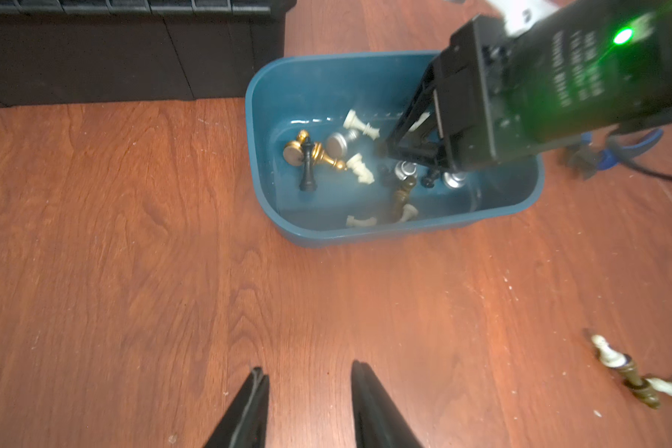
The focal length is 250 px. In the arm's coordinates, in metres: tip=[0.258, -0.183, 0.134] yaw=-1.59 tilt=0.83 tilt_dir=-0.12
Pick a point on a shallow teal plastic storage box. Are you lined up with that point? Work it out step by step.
Shallow teal plastic storage box: pixel (304, 92)
Where the gripper would land if lowered straight down: (298, 345)
Error right in the picture ≈ 0.001 m
Error up in the picture ≈ 0.225 m
Picture right, in the arm's axes = (cos(yaw), sin(yaw)) = (cos(-1.59), sin(-1.59)) = (-0.019, -1.000)
Picture up, in the arm's axes = (-sin(yaw), cos(yaw)) = (1.000, -0.019)
Move = error right · picture right + error up · picture up = 0.001 · (-0.019, -1.000) + 0.225 · (1.000, -0.019) = (0.225, -0.005) m
New position = tip + move = (0.258, -0.183) + (0.225, -0.005) = (0.483, -0.188) m
Length of the move = √(0.225² + (-0.005)²) = 0.225 m
Lined up (within 0.02 m)? 0.225 ≥ 0.02, so no
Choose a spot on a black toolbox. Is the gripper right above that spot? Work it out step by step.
Black toolbox: pixel (43, 52)
Where the gripper would land if lowered straight down: (298, 345)
Error right in the picture ≈ -0.220 m
Error up in the picture ≈ 0.218 m
Picture right, in the arm's axes = (cos(yaw), sin(yaw)) = (cos(-1.59), sin(-1.59)) = (-0.019, -1.000)
Picture up, in the arm's axes = (-sin(yaw), cos(yaw)) = (1.000, -0.019)
Move = error right · picture right + error up · picture up = -0.220 · (-0.019, -1.000) + 0.218 · (1.000, -0.019) = (0.222, 0.216) m
New position = tip + move = (0.258, -0.183) + (0.222, 0.216) = (0.480, 0.033) m
Length of the move = √(0.222² + 0.216²) = 0.310 m
Lined up (within 0.02 m)? 0.310 ≥ 0.02, so no
